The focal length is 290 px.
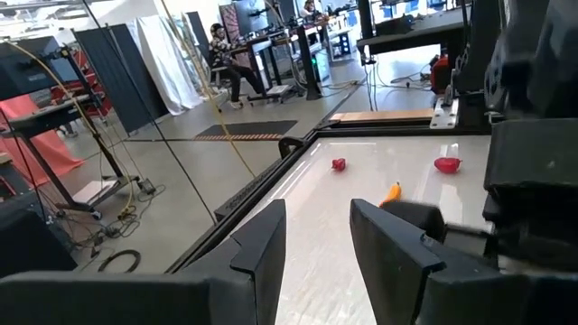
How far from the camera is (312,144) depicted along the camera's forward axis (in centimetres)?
79.6

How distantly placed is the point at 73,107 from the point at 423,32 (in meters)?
2.554

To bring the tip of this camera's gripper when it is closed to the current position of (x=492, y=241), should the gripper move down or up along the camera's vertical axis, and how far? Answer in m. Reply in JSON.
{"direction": "down", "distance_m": 0.026}

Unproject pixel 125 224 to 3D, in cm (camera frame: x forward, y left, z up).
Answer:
(235.0, 133.8, -47.4)

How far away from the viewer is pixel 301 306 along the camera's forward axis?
1.198ft

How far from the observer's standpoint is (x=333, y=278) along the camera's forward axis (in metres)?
0.390

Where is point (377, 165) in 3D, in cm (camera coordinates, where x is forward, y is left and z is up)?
(61.8, -18.1, 0.0)

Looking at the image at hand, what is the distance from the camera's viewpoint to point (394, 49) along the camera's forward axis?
1.262 m

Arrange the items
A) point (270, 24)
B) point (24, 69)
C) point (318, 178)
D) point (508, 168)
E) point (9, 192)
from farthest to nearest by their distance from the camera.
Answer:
point (270, 24)
point (9, 192)
point (24, 69)
point (318, 178)
point (508, 168)

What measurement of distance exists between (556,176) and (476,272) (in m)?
0.102

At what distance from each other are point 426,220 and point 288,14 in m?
4.372

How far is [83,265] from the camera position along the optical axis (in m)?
1.991

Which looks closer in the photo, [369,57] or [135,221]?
[369,57]

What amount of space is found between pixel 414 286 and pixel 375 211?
0.031 meters

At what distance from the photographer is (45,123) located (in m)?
2.214

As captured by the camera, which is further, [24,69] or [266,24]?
[266,24]

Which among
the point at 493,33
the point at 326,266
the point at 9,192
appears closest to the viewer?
the point at 326,266

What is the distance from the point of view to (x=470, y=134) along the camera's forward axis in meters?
0.628

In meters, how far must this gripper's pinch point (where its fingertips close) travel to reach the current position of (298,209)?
0.445

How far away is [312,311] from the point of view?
0.356 metres

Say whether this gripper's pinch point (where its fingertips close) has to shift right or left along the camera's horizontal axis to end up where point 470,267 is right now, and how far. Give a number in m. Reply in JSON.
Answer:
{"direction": "right", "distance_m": 0.027}

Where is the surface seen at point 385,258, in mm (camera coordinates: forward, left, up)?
(78, -25, -25)

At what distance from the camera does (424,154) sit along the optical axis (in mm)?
607

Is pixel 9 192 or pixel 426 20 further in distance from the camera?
pixel 9 192

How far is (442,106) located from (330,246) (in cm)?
50.9

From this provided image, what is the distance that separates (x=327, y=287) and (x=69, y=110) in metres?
2.707

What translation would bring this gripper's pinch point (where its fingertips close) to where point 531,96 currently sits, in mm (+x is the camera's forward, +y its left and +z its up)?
(68, -137, 62)
